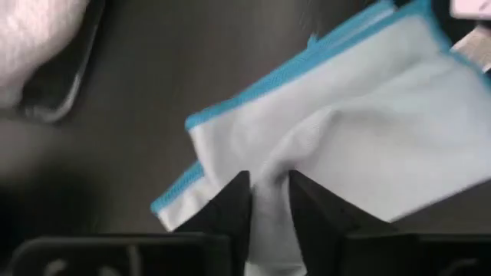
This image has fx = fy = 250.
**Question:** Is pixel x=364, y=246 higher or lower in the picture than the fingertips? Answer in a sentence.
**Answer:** In the picture, pixel x=364, y=246 appears lower than the fingertips.

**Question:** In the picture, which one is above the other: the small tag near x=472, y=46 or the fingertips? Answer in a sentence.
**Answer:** The small tag near x=472, y=46 appears above the fingertips in the picture.

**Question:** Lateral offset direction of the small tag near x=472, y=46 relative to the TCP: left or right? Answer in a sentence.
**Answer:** To bring the tool in line with the small tag near x=472, y=46, nudge it right.

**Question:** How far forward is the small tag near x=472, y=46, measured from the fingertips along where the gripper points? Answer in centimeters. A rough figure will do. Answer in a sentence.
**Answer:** Along the tool axis, the small tag near x=472, y=46 sits beyond the tool tip by 7 cm.

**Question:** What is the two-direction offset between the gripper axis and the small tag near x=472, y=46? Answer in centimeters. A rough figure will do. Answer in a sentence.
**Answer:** The sideways and vertical offset from the gripper's axis to the small tag near x=472, y=46 is 13 cm to the right and 6 cm up.

